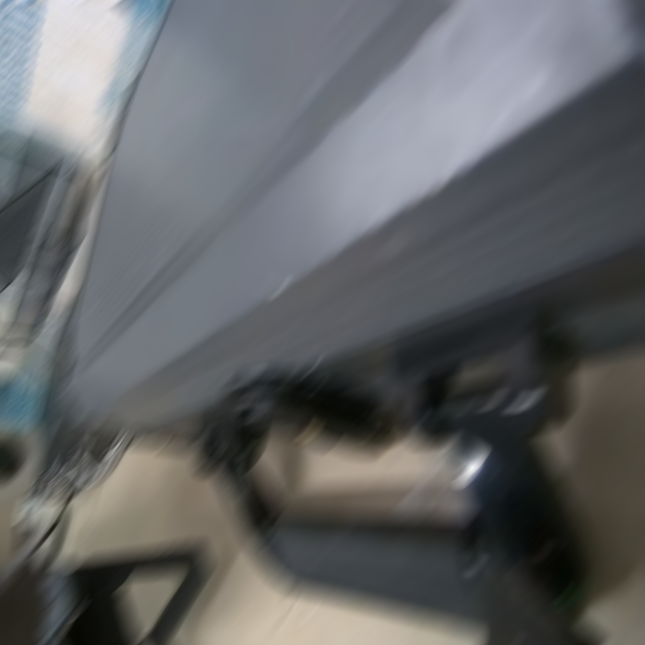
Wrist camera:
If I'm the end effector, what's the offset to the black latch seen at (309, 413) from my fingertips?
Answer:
Right 12 millimetres, up 8 millimetres, forward 43 millimetres
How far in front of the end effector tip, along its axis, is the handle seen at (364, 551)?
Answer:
31 millimetres
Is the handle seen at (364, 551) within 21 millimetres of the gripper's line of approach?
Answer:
No
